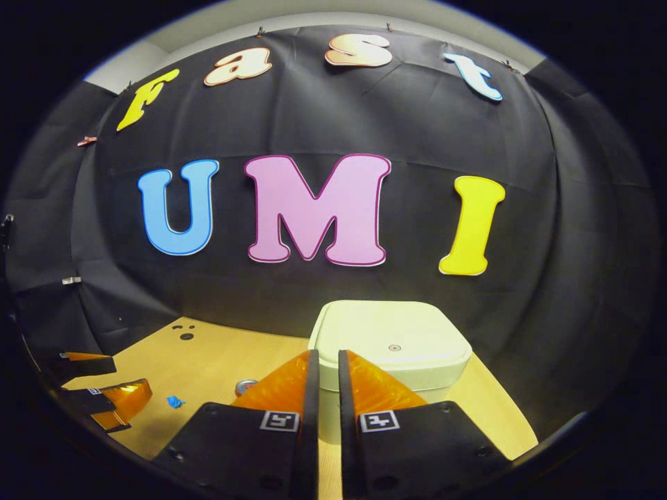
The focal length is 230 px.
**Could you estimate how far the surface at (405, 260) is from the camera, in millimeters? A rough figure will do.**
544 mm.

**Give me the depth of the surface at (291, 245). Use millimeters. A rough figure will do.**
553 mm.

**How far away from the viewer does the bin at (394, 362) sit, in millimeters? A rough figure will do.**
195 mm.

**Need depth of the surface at (444, 189) from the camera. Use millimeters. A rough figure will do.**
474 mm.

**Tell me the distance from the viewpoint to the surface at (444, 382). Use millimeters. A rough figure will do.**
186 mm.

**The surface at (405, 260) to the bin at (394, 362), how far, in millimeters? A rough figure will do.**
382 mm.

**Can you tell how far the surface at (226, 329) is from the camera, in millimeters? A rough figure will do.**
720 mm.

